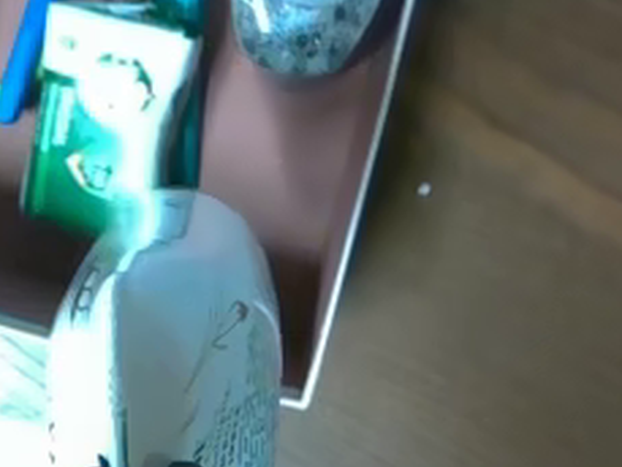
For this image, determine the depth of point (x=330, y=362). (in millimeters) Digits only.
373
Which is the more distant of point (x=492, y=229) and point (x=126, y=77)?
point (x=492, y=229)
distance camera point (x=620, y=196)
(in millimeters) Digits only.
367
